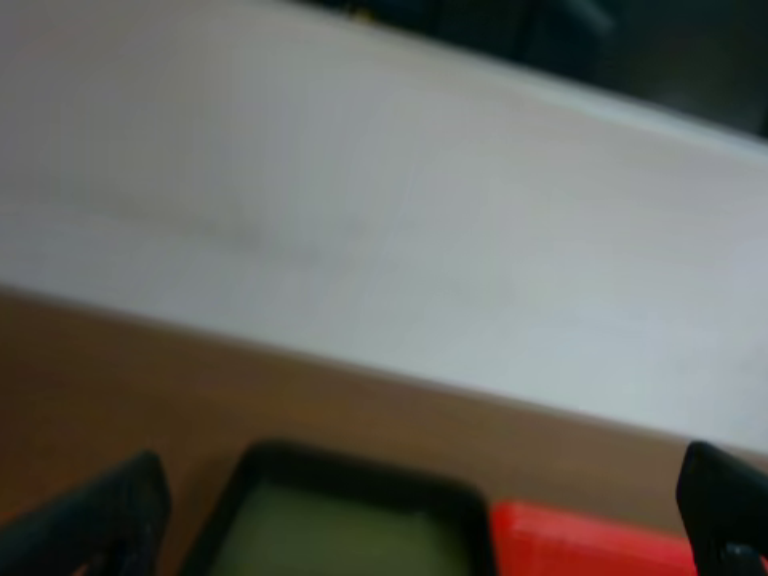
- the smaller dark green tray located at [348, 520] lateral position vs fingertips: Left: 0.06 meters
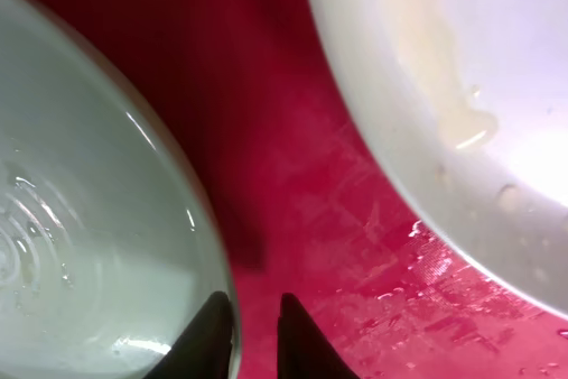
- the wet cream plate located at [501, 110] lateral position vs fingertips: Right: 0.05 meters
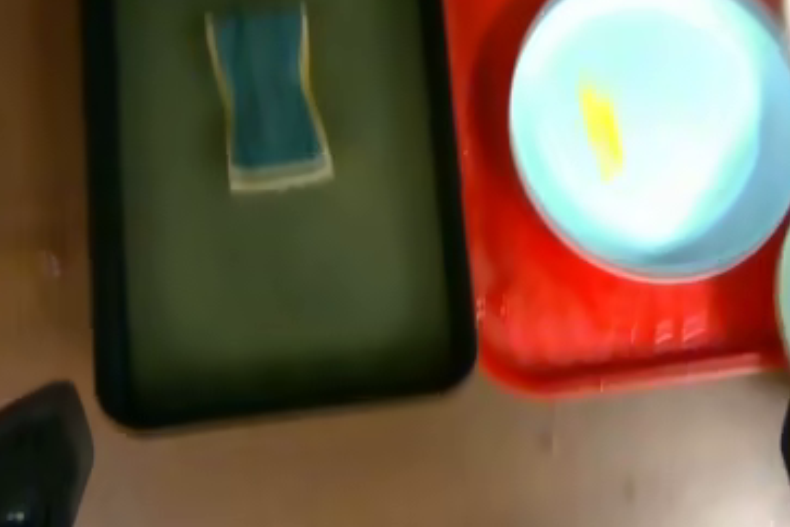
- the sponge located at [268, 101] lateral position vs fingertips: Left: 0.09 meters
